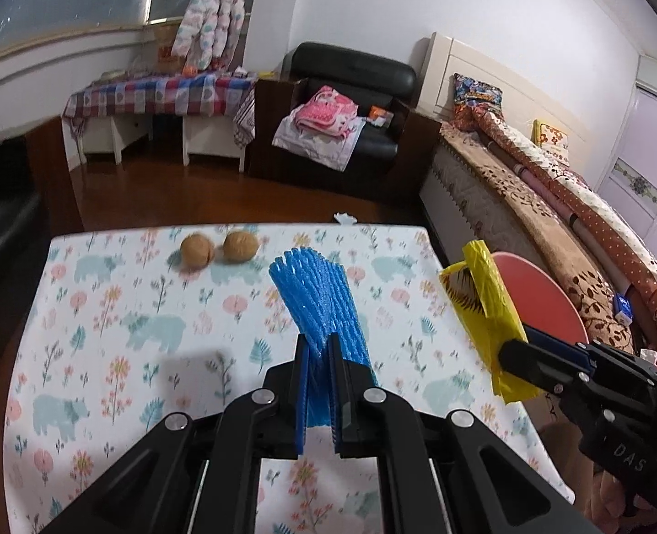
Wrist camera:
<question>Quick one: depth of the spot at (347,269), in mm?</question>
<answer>Depth: 330 mm.</answer>
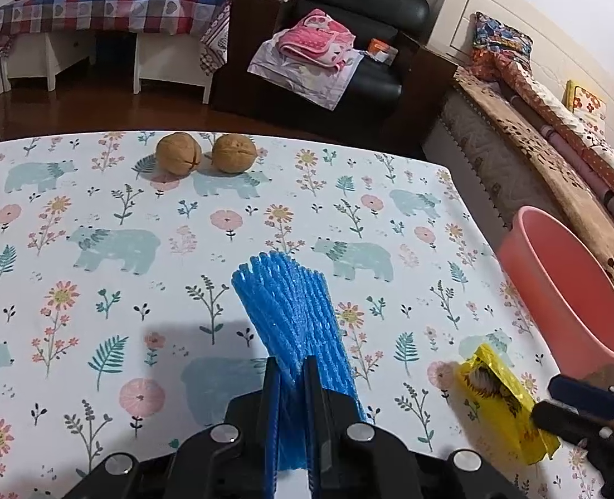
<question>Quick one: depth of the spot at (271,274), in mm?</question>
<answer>Depth: 141 mm.</answer>
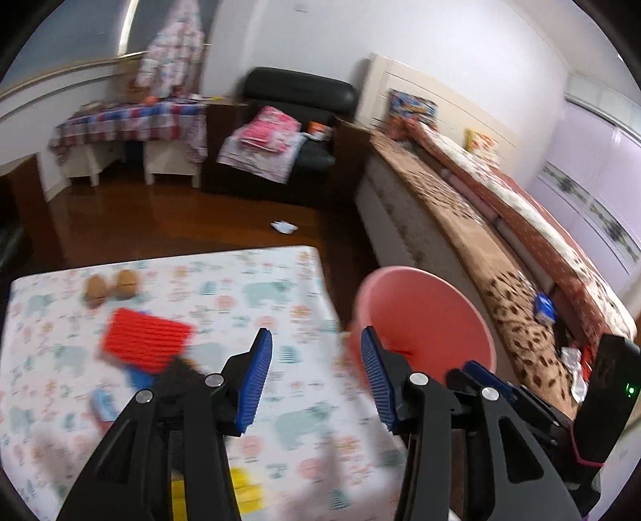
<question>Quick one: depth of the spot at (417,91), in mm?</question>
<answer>Depth: 1407 mm.</answer>
